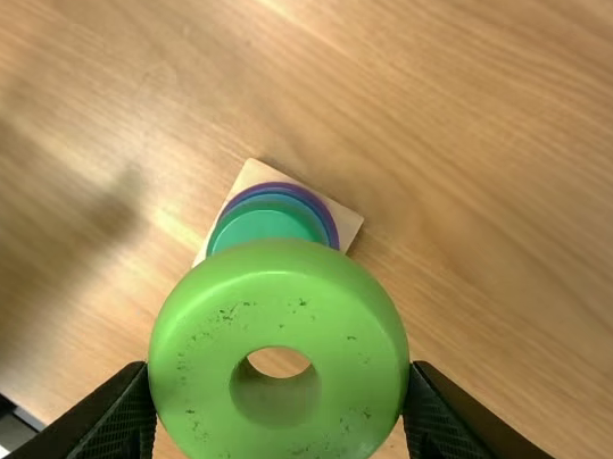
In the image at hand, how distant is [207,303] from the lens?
78 millimetres

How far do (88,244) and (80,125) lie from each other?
0.084m

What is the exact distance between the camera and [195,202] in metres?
0.302

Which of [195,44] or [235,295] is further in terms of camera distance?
[195,44]

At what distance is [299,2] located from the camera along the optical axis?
11.46 inches

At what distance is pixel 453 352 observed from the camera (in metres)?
0.310

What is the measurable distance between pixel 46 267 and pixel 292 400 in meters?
0.283

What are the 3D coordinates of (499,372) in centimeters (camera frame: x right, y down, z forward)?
(13.2, 9.8, 31.1)

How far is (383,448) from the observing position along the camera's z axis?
0.316 metres

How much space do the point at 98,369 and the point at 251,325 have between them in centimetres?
28.5

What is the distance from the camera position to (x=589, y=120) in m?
0.297

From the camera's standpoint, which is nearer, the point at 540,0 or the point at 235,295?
the point at 235,295

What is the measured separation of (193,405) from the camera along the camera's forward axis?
3.26 inches

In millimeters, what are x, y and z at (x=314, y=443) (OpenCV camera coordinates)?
(1, 41, 85)

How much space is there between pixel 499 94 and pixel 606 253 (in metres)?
0.128

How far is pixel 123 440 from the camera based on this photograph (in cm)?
7.6
